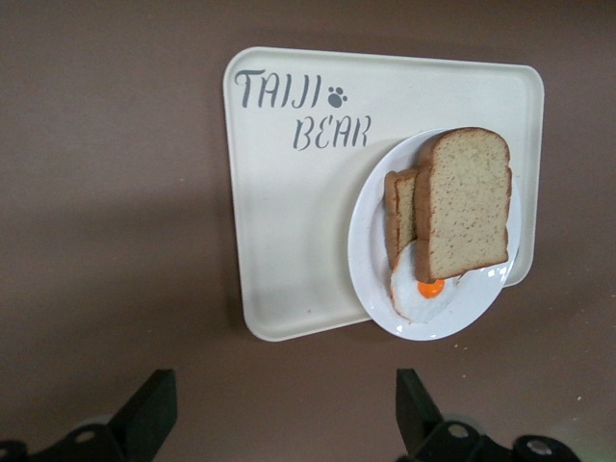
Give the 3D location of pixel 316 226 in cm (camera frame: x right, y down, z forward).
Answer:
(0.5, -0.8, 36.6)

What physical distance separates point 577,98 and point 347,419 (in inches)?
19.24

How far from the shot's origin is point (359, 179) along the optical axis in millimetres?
377

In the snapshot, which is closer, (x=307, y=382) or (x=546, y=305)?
(x=307, y=382)

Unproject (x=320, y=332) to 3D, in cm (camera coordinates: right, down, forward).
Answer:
(0.9, 10.1, 38.6)

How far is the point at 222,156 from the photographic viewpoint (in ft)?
1.055

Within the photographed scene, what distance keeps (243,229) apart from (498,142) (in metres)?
0.256

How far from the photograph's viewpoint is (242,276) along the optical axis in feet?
1.110

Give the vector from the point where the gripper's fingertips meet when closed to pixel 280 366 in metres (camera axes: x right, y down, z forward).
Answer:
(-0.020, 0.069, 0.208)

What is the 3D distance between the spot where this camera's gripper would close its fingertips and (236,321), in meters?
0.195

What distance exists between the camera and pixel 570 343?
1.794 ft

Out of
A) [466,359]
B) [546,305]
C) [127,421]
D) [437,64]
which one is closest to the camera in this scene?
[127,421]

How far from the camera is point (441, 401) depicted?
0.465 meters

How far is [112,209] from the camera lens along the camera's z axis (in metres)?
0.295

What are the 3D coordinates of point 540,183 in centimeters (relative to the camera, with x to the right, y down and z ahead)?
(29.3, -6.6, 47.2)

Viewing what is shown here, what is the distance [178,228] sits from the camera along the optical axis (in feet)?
1.038

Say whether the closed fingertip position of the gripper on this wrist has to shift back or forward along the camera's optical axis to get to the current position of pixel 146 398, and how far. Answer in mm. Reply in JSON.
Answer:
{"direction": "back", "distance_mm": 40}

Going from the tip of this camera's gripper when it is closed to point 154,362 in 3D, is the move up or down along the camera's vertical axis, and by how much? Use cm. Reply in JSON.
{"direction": "down", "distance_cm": 4.9}

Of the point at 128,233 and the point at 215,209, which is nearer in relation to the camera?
the point at 128,233

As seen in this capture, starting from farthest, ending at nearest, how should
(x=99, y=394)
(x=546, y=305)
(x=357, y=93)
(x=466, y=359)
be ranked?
1. (x=546, y=305)
2. (x=466, y=359)
3. (x=357, y=93)
4. (x=99, y=394)

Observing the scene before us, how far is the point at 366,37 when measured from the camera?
35.4cm

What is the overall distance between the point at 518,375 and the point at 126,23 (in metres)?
0.602

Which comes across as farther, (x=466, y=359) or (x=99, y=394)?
(x=466, y=359)

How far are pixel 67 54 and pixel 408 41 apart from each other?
0.300m

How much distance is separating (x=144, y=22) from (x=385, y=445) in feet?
1.615

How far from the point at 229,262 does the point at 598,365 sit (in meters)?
0.606

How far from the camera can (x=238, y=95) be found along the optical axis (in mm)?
318
